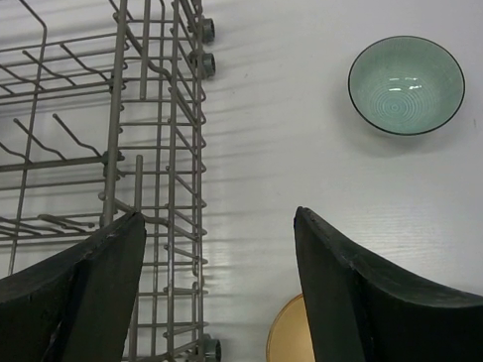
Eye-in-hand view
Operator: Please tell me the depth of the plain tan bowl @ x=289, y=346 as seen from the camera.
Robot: 36.5 centimetres.
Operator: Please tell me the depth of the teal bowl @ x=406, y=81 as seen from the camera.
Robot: 41.9 centimetres.
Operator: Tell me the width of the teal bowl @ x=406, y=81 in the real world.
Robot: 11.1 centimetres.
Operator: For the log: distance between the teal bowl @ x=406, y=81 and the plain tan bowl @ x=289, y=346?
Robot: 29.7 centimetres.
